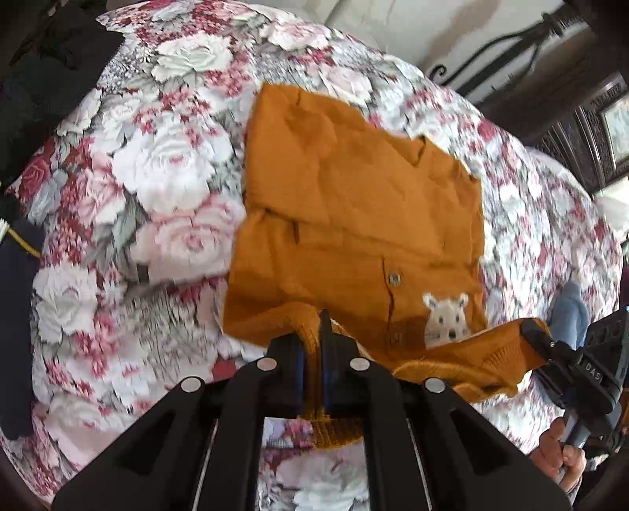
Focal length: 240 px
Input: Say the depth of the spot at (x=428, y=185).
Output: 0.249 m
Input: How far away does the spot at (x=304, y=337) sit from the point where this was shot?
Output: 0.094 m
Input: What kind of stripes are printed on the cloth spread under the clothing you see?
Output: It has flowers, not stripes.
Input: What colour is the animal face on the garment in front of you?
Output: White or cream.
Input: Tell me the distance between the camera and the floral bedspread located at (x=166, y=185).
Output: 0.173 m
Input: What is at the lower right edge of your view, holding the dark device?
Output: A person's hand.
